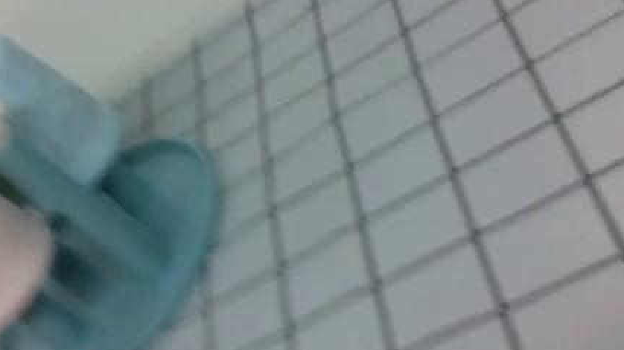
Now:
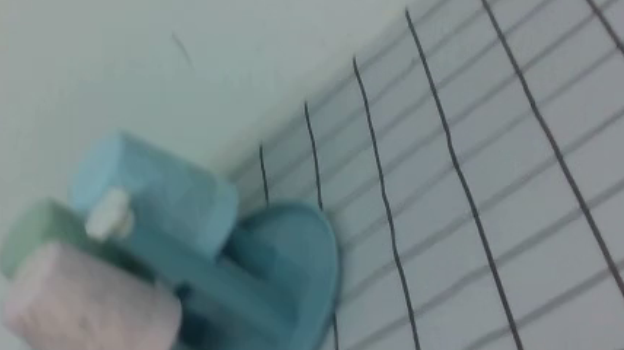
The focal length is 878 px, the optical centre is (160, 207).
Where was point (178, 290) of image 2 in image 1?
[52, 222]
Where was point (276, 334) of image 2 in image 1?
[146, 276]
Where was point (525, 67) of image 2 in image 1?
[410, 28]
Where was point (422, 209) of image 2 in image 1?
[299, 161]
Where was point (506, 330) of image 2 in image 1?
[368, 291]
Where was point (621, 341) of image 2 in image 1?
[476, 308]
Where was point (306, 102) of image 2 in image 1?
[196, 41]
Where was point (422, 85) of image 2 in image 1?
[310, 35]
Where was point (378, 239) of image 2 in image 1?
[253, 187]
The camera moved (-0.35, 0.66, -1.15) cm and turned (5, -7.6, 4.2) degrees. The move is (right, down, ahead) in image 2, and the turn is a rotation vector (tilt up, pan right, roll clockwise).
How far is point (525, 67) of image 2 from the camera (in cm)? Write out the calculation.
Match in image 1: (410, 28)
Lens distortion: small
Corrected for the turn = (410, 28) rotated by (-5, 7.6, -4.2) degrees = (525, 77)
Shift in y = 77 − 67 = 10 px
Pixels from centre = 77 − 207 = -130 px
Depth = (focal length × move down − pixels from centre × move ahead) / shift = (878 × 0.66 − (-130) × (-1.15)) / 10 = (579.48 − 149.5) / 10 = 429.98 / 10 = 43.0 cm
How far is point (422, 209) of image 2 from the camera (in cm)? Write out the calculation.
Match in image 1: (299, 161)
Lens distortion: small
Corrected for the turn = (299, 161) rotated by (-5, 7.6, -4.2) degrees = (420, 223)
Shift in y = 223 − 209 = 14 px
Pixels from centre = 223 − 207 = 16 px
Depth = (focal length × move down − pixels from centre × move ahead) / shift = (878 × 0.66 − 16 × (-1.15)) / 14 = (579.48 − (-18.4)) / 14 = 597.88 / 14 = 42.7 cm
